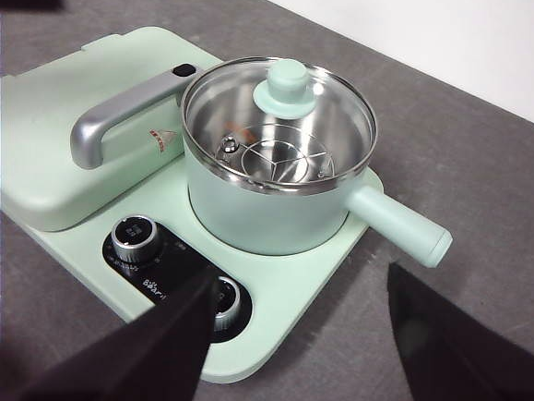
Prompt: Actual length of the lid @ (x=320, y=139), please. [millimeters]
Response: 152 mm.

